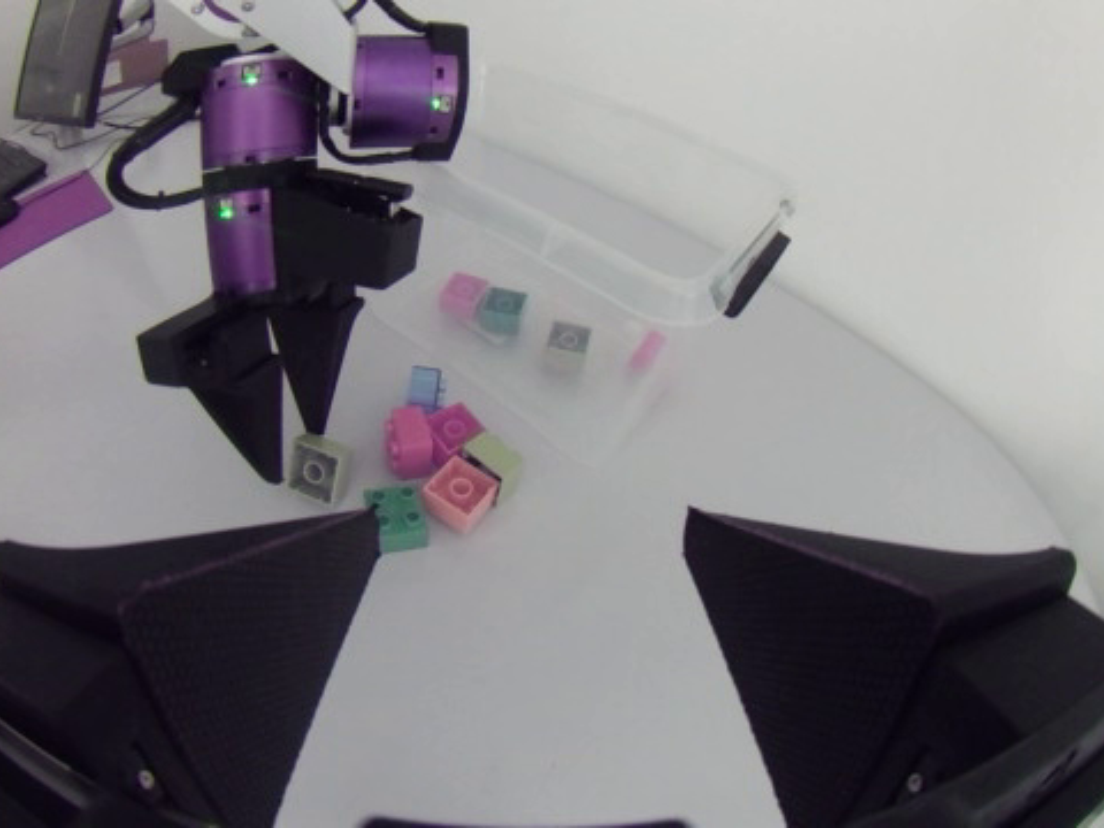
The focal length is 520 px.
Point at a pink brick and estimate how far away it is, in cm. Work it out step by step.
Pixel: (458, 495)
Opposite edges: (441, 521), (476, 469)
Apparent span = sqrt((476 - 441)^2 + (521 - 469)^2) = 63 px
Real span: about 3.7 cm
Distance = focal length * real span / apparent span = 520 * 3.7 / 63 = 30.5 cm
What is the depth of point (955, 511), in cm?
38.5
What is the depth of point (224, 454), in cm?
28.9
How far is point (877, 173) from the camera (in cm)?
48.6
